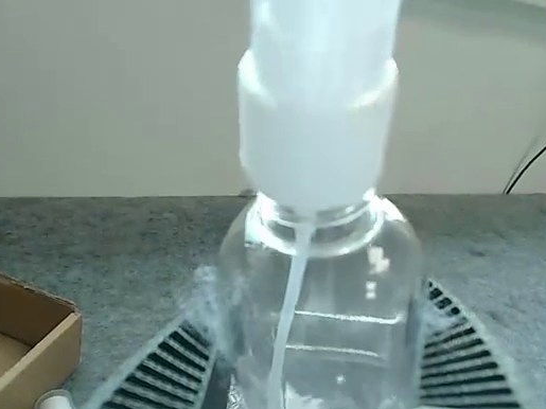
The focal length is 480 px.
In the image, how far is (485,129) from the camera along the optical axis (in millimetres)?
578

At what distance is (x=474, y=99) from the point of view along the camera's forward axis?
54.6cm

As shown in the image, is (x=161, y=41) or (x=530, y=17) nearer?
(x=161, y=41)

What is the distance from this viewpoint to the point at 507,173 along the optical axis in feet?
2.067

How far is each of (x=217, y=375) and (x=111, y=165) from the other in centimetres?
37.2

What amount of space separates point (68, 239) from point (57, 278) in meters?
0.047

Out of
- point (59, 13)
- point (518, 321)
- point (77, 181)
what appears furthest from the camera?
point (77, 181)

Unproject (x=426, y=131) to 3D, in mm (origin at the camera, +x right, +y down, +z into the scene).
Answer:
(176, -83, 548)

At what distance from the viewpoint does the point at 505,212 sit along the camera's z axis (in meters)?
0.593

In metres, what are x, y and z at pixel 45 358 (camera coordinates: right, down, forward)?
(-0.110, 0.075, 0.232)

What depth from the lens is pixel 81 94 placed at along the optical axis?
401 mm

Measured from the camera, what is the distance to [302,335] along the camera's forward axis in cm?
10.9

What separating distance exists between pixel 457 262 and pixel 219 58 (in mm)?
295

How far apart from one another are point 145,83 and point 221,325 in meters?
0.345

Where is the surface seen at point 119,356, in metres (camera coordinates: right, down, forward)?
(-0.093, 0.092, 0.290)

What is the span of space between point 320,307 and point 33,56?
0.358 metres

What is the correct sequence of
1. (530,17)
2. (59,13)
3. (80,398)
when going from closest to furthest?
(80,398), (59,13), (530,17)

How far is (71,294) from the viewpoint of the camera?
12.99 inches

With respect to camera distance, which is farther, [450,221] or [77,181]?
[450,221]

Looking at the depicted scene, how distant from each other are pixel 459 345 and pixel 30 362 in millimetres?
202

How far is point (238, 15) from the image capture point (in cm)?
40.8

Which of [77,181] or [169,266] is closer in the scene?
[169,266]

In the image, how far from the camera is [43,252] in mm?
363
